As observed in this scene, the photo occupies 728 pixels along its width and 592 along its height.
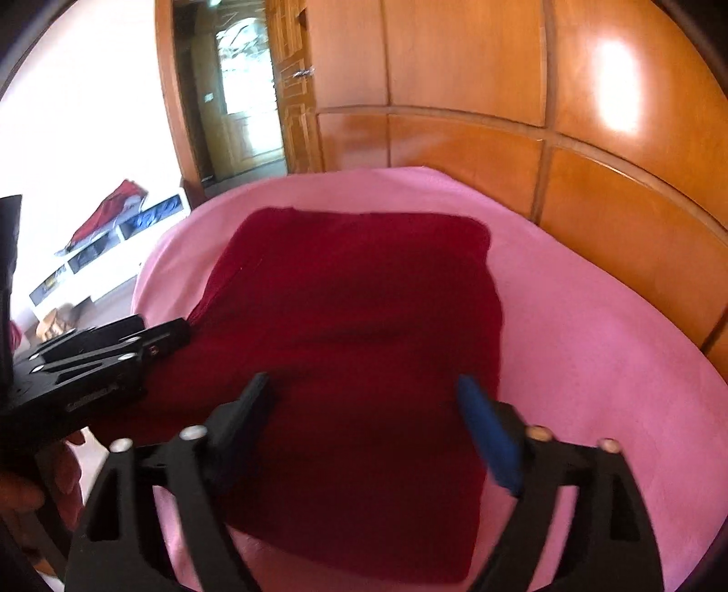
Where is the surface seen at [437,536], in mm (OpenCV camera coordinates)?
(28, 85, 72)

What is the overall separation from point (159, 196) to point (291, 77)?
1.15 meters

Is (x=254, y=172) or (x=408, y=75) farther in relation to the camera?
(x=254, y=172)

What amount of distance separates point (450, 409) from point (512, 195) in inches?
16.11

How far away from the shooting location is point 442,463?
9.2cm

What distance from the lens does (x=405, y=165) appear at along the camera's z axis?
562mm

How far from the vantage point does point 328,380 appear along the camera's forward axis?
117mm

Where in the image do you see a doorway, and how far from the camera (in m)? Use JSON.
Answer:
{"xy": [246, 105], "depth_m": 2.712}

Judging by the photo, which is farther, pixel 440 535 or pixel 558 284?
pixel 558 284

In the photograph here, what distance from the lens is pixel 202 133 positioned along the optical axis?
262.3 centimetres

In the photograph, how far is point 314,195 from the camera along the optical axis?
0.39 metres

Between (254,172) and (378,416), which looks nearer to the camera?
(378,416)

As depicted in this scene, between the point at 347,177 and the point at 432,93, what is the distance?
0.24 meters

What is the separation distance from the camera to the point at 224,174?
309.7cm

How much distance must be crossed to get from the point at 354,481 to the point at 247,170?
3.89m

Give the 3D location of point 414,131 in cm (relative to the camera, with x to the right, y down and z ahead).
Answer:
(11.1, -35.2, 49.3)

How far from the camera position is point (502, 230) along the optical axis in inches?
13.11

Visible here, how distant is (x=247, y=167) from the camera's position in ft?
10.45
